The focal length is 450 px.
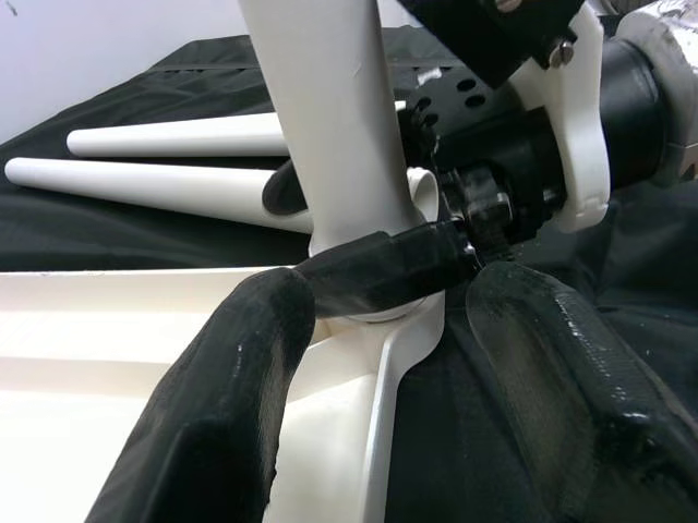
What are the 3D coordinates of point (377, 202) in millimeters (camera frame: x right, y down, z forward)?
(8, -20, 154)

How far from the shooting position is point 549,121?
128 mm

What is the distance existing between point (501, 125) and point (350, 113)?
4.6 centimetres

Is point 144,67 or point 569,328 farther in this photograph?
point 144,67

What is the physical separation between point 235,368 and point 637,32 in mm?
151

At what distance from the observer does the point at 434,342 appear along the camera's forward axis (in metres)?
0.195

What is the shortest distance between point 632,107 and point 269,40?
0.109 m

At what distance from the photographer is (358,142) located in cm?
14.3

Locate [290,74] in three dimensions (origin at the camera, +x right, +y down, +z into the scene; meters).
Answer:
(-0.019, -0.057, 0.135)

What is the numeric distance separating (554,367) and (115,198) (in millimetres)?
352

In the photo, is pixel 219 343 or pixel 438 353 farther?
pixel 438 353

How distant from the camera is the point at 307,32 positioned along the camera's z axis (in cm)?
12.7

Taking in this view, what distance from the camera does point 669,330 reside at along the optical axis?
0.604 ft

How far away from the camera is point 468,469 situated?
15.9 cm

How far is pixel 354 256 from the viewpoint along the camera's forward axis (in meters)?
0.141

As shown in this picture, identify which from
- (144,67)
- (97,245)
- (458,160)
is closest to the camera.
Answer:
(458,160)

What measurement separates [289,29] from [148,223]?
0.244m

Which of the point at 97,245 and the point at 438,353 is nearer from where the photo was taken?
the point at 438,353

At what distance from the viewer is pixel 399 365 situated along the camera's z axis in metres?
0.180

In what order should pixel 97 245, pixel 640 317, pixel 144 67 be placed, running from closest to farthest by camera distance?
pixel 640 317
pixel 97 245
pixel 144 67

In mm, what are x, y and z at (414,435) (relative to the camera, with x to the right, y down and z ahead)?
(24, 69, 173)

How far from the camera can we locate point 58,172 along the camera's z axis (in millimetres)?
364

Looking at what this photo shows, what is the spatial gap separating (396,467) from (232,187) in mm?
185
